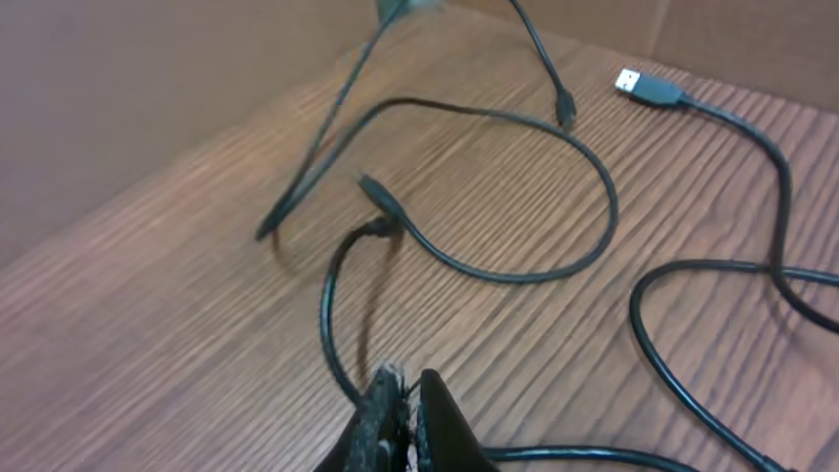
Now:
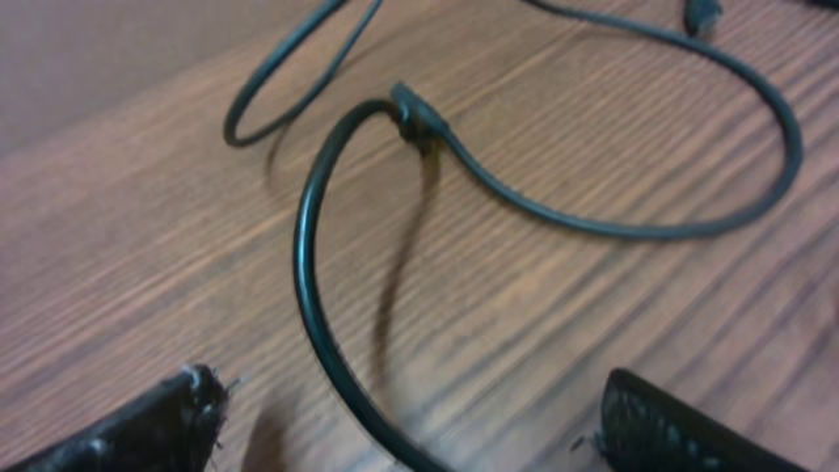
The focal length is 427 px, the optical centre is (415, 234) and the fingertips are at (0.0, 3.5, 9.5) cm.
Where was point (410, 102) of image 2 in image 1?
[377, 195]
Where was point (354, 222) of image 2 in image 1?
[348, 283]
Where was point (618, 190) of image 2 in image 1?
[514, 248]
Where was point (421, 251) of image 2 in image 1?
[396, 299]
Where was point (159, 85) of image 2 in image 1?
[161, 172]
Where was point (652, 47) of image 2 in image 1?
[536, 134]
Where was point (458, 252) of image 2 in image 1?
[419, 299]
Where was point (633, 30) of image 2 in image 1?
[523, 120]
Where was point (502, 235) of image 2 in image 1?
[446, 285]
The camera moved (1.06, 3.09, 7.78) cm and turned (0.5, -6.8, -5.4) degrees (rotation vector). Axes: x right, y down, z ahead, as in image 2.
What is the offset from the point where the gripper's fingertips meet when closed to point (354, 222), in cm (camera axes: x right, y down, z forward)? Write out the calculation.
Match in image 1: (348, 283)
Lens distortion: small
Without the rotation = (348, 283) rotated by (-0.5, 6.8, 5.4) degrees = (395, 282)
Disparity in y = 282 - 222 = 60 px
Pixels from centre = 282 - 234 = 48 px
Depth = (focal length × move down - pixels from centre × move ahead) / disparity = (427 × 3.09 - 48 × 7.78) / 60 = (1319.43 - 373.44) / 60 = 945.99 / 60 = 15.8 cm
Right of the camera = (x - centre x) × depth / focal length = (354 - 415) × 15.8 / 427 = -2.3 cm
Down from the camera = (y - centre y) × depth / focal length = (222 - 234) × 15.8 / 427 = -0.4 cm
From the fingertips = (right, down, depth) - fingertips = (-2.3, -0.4, 15.8) - (0.0, 3.5, 9.5) = (-2.3, -3.9, 6.3) cm
Between the fingers? no
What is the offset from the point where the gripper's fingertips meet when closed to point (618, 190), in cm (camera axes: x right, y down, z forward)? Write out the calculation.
Match in image 1: (514, 248)
Lens distortion: small
Without the rotation = (514, 248) rotated by (-0.5, 6.8, 5.4) degrees = (567, 264)
Disparity in y = 264 - 190 = 74 px
Pixels from centre = 264 - 234 = 30 px
Depth = (focal length × move down - pixels from centre × move ahead) / disparity = (427 × 3.09 - 30 × 7.78) / 74 = (1319.43 - 233.4) / 74 = 1086.03 / 74 = 14.7 cm
Right of the camera = (x - centre x) × depth / focal length = (618 - 415) × 14.7 / 427 = 7.0 cm
Down from the camera = (y - centre y) × depth / focal length = (190 - 234) × 14.7 / 427 = -1.5 cm
From the fingertips = (right, down, depth) - fingertips = (7.0, -1.5, 14.7) - (0.0, 3.5, 9.5) = (7.0, -5.0, 5.2) cm
Between the fingers? no
